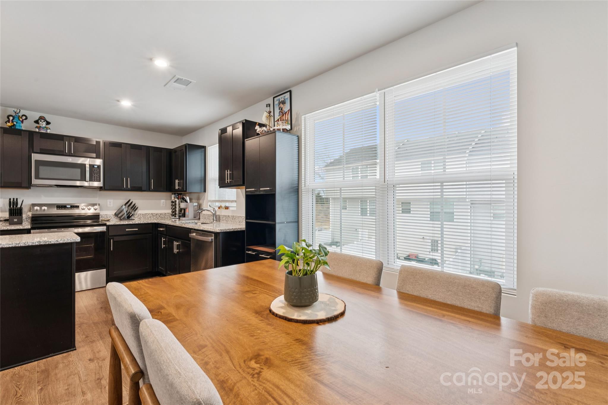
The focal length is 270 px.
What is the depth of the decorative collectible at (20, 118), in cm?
358.4
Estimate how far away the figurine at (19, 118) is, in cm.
358.4
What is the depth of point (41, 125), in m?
3.659
